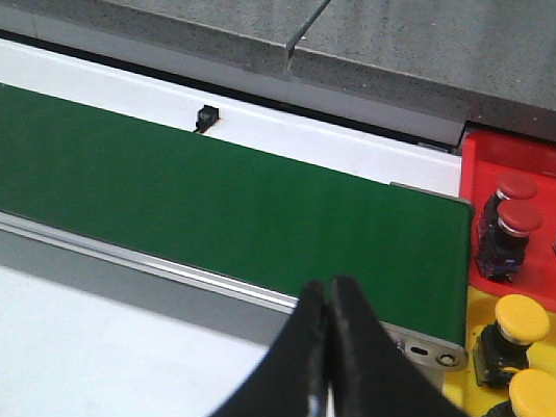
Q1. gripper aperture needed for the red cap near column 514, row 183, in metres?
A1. 0.035

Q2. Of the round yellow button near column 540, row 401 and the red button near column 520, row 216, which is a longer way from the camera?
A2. red button

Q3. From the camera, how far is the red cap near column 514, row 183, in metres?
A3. 0.477

